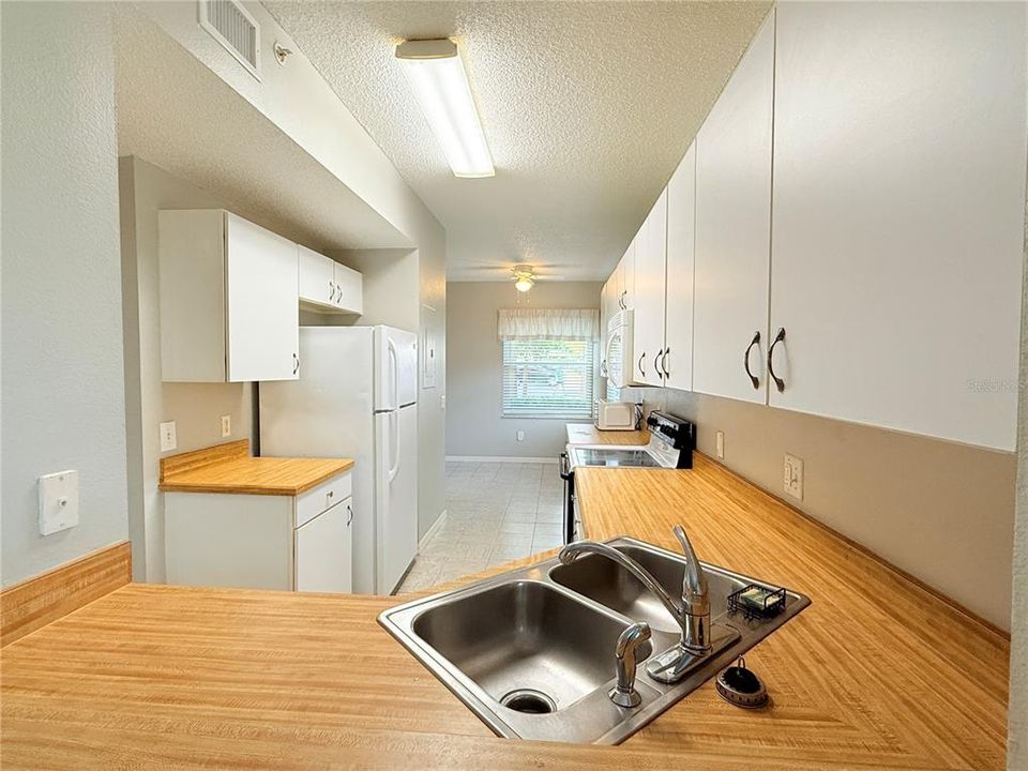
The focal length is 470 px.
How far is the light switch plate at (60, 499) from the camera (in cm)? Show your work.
Opposite edges: (58, 472), (59, 532)
Actual span ~ 10.6 cm
Span in pixels = sqrt((59 - 58)**2 + (532 - 472)**2) = 60 px
Distance from the camera = focal length * actual span / span in pixels = 470 * 10.6 / 60 = 83.0 cm
